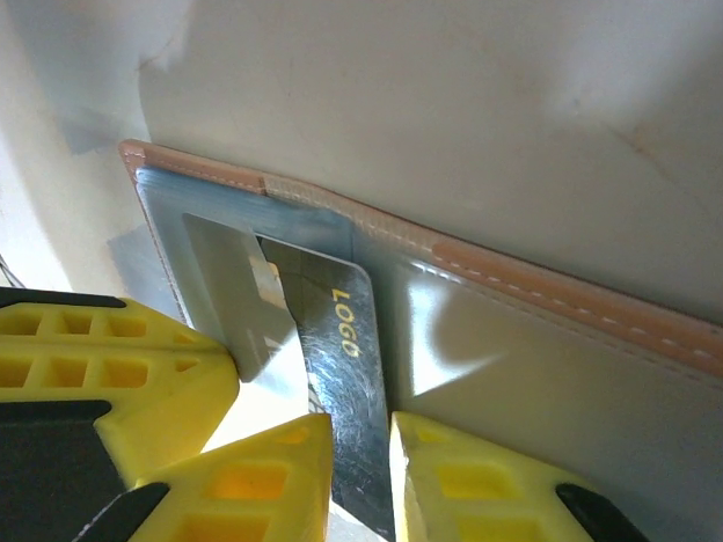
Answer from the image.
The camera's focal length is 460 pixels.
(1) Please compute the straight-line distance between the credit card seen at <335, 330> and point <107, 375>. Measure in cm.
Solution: 6.1 cm
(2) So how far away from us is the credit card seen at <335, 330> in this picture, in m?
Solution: 0.089 m
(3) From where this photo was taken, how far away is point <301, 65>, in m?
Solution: 0.075 m
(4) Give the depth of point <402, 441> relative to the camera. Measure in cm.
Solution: 7.7 cm
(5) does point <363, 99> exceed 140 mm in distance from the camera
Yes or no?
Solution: no
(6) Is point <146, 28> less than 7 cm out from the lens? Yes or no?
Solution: no
